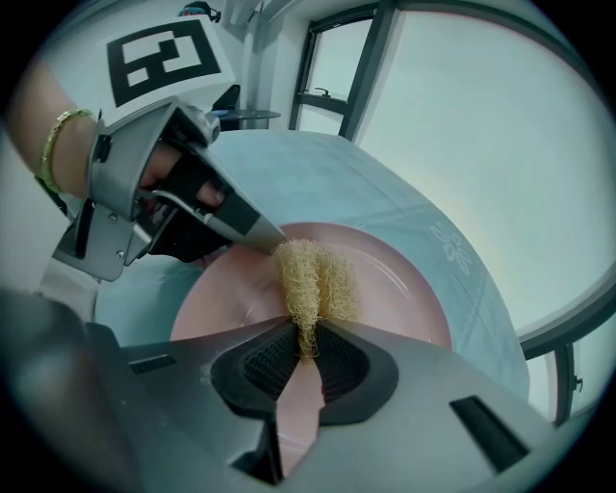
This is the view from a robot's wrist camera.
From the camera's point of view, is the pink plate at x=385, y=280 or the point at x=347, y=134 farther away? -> point at x=347, y=134
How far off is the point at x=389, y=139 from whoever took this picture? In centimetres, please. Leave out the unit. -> 69.0
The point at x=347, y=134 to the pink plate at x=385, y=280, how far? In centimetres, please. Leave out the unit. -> 109.8
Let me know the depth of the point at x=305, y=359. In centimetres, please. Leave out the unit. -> 9.7
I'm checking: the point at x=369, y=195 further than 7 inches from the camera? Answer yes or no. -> yes
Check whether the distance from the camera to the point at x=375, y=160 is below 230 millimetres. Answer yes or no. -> no
